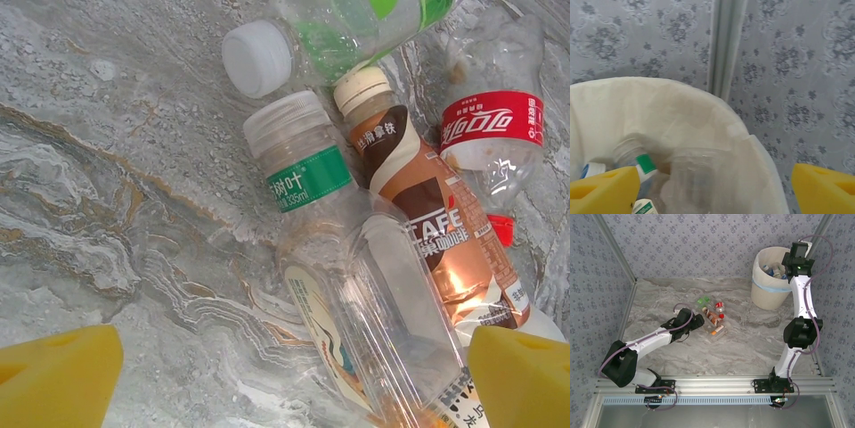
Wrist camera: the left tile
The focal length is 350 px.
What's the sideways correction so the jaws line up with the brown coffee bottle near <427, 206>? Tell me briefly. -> Probably 7.0cm right.
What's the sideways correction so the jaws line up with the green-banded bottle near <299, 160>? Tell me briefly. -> Probably 0.2cm right.
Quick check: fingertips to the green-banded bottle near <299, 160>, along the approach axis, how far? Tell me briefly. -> Estimated 8.1cm.
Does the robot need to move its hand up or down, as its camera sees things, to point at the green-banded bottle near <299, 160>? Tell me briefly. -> Head up to aim at the green-banded bottle near <299, 160>.
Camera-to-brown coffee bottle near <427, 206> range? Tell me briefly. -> Approximately 18.2cm.
